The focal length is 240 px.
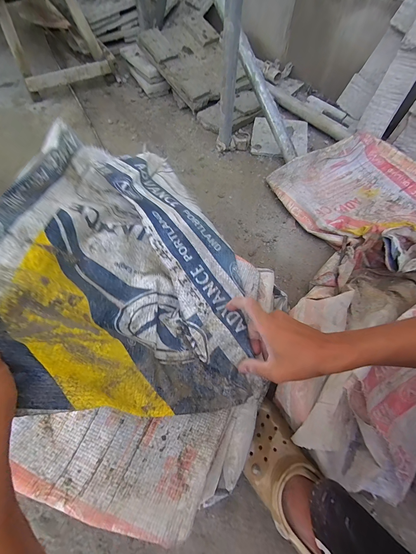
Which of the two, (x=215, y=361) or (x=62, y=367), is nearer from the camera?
(x=62, y=367)

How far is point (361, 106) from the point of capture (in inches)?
36.03

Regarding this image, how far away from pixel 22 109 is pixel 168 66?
0.686m

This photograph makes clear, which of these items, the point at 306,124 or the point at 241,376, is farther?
the point at 306,124

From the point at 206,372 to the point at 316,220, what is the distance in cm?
57.5

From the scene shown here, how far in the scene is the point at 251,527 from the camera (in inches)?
16.82

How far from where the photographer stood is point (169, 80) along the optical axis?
106.3cm

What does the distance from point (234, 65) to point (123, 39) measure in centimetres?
101.5

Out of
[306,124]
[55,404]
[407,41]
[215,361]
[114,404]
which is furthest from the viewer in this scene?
[306,124]

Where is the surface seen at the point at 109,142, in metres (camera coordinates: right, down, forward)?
(-0.396, -0.544, 0.982)

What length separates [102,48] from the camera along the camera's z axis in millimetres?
1138

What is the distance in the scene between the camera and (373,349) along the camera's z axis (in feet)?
0.935

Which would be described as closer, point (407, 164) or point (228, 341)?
point (228, 341)

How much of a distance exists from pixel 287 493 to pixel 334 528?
0.119 metres

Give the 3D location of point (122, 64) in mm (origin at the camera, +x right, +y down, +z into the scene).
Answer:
(-438, -1092, 1255)

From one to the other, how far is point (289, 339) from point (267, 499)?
0.313 meters

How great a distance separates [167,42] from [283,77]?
54.8 cm

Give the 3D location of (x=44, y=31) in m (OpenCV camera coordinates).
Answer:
(-0.983, -1.478, 1.471)

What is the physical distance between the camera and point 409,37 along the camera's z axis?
728 millimetres

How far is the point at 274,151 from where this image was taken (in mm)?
940

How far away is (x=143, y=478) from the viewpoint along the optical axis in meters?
0.279

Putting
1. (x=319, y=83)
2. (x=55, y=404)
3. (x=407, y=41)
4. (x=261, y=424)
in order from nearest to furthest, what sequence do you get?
(x=55, y=404)
(x=261, y=424)
(x=407, y=41)
(x=319, y=83)

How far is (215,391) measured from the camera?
0.337 meters
